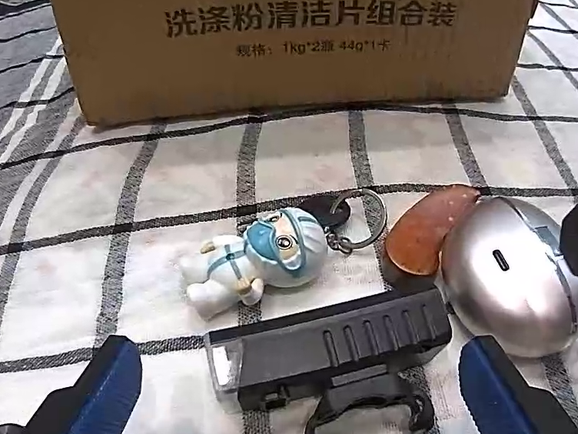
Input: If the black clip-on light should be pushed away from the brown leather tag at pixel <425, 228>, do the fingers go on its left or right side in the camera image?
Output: Right
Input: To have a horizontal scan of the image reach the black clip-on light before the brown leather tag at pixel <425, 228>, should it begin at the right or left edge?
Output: Left
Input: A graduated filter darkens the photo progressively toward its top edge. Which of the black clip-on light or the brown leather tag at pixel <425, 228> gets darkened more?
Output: The brown leather tag
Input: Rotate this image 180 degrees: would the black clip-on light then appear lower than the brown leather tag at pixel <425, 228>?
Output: No
